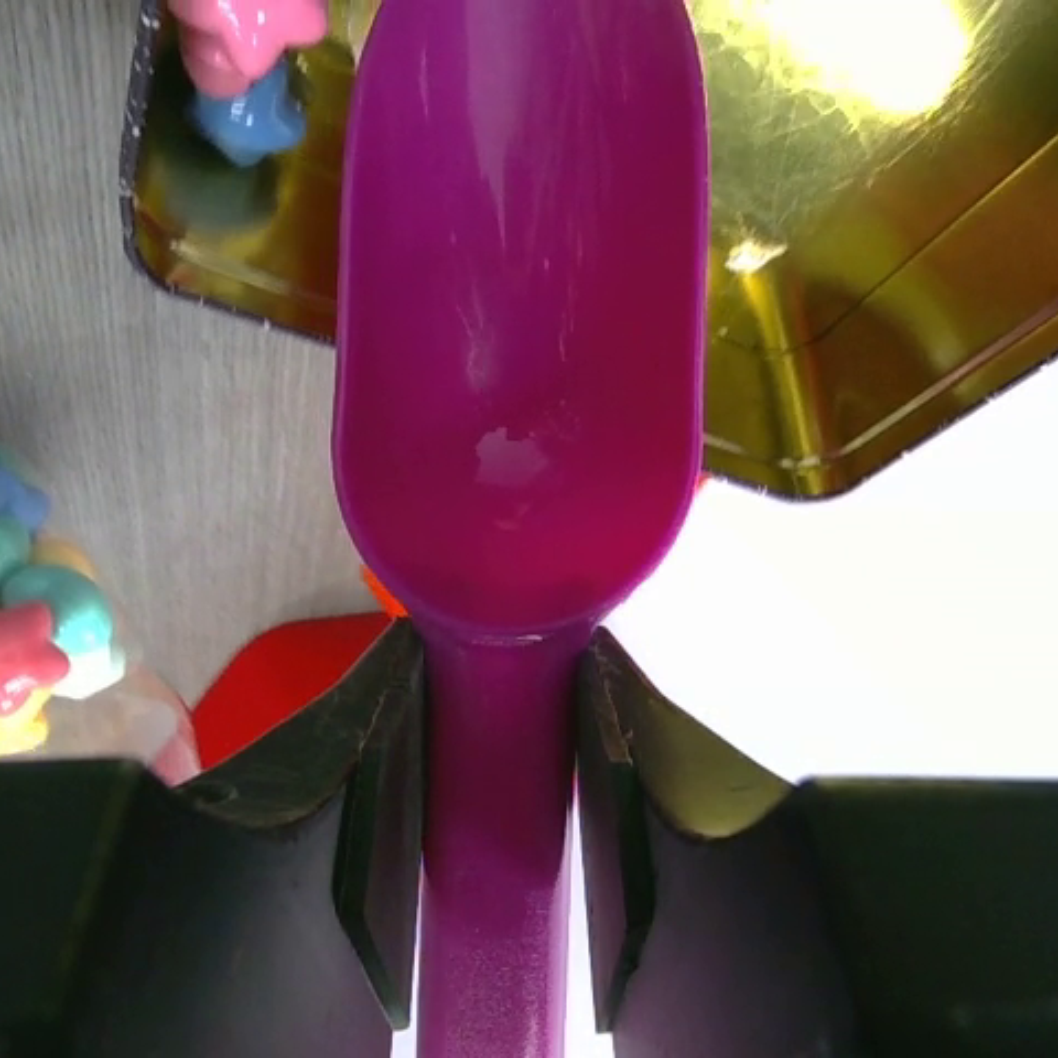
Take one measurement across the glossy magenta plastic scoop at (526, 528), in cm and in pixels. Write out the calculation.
Actual size ~ 4.5 cm
Opposite edges: (347, 522), (675, 533)
Apparent size = sqrt((675 - 347)**2 + (533 - 522)**2) = 328 px
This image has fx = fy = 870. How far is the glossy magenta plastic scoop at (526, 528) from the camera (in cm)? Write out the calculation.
Depth = focal length * actual size / apparent size = 870 * 4.5 / 328 = 11.9 cm
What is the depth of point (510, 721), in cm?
12.1
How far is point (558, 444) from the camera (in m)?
0.120
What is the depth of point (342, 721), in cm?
9.4
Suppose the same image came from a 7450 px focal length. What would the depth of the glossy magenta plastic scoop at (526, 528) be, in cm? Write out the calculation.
Depth = focal length * actual size / apparent size = 7450 * 4.5 / 328 = 102.2 cm
